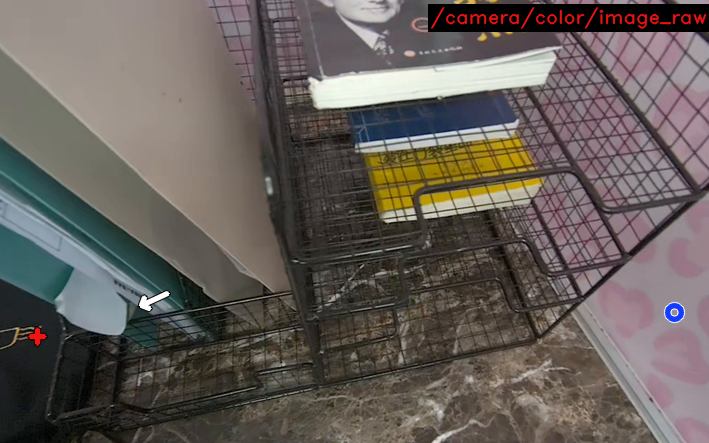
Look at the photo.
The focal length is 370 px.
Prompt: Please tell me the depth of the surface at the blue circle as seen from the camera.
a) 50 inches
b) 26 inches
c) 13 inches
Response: c) 13 inches

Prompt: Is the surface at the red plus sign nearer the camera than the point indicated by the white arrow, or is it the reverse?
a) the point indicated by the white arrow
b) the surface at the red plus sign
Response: a) the point indicated by the white arrow

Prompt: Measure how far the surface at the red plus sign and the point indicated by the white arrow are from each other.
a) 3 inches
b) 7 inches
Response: b) 7 inches

